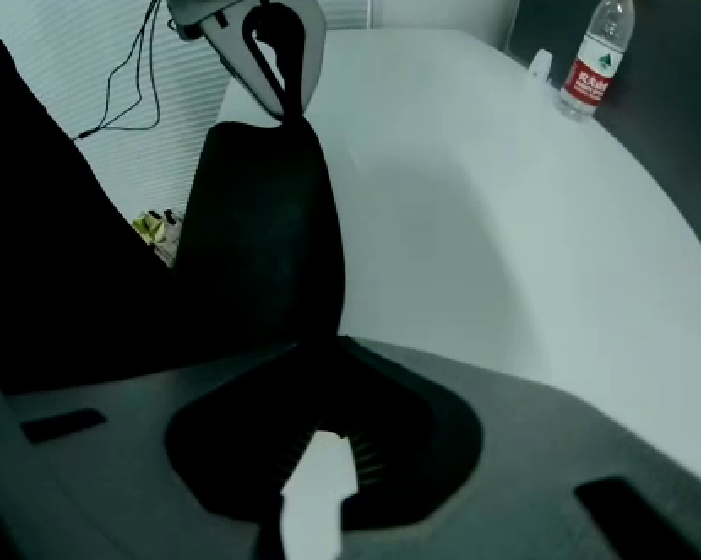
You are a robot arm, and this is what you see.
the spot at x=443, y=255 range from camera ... 186 millimetres
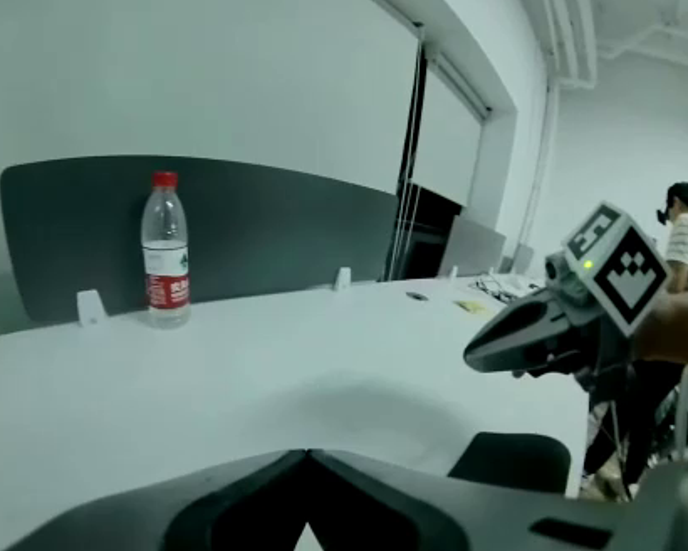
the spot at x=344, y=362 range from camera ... 350 millimetres
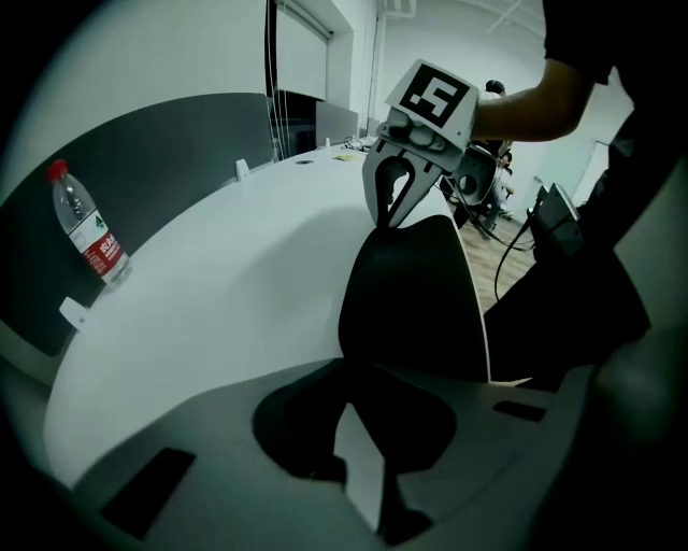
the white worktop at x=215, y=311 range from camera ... 139 millimetres
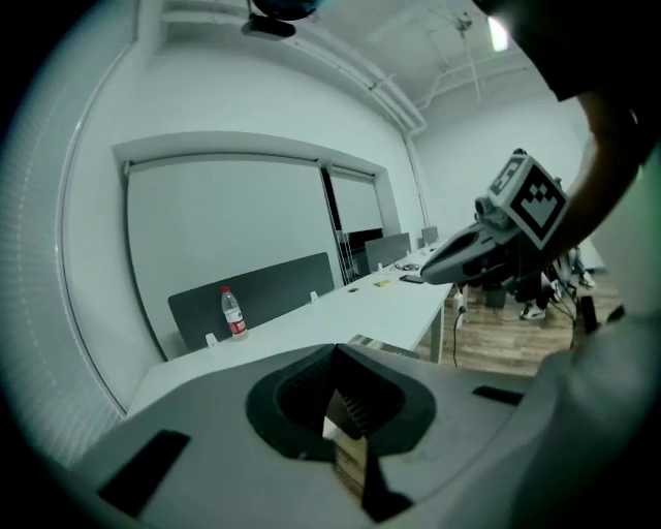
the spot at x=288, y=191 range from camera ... 989 millimetres
